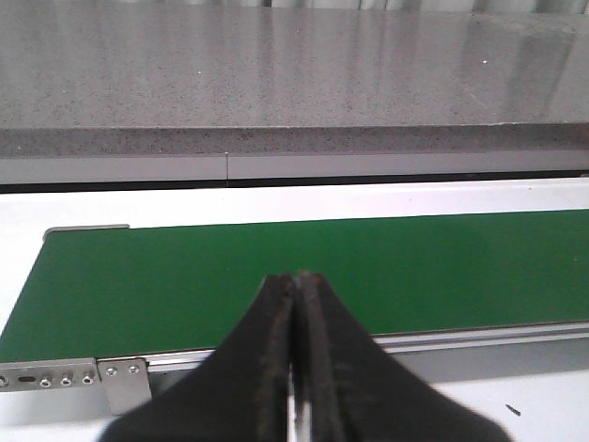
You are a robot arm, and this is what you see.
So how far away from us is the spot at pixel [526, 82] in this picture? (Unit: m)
0.744 m

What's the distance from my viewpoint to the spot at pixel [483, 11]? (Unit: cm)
111.5 cm

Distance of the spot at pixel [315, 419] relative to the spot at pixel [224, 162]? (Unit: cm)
56.9 cm

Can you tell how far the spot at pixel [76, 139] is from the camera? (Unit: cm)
57.2 cm

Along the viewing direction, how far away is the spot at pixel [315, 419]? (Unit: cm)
7.2 cm

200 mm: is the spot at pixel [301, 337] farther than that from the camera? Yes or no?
no

